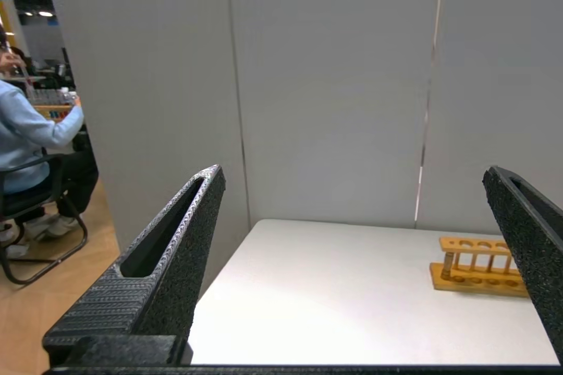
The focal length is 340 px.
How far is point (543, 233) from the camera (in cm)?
9.0
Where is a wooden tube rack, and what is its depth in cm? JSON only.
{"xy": [470, 277], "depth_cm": 57.9}
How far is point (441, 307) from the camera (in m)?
0.532
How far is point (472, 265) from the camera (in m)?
0.601
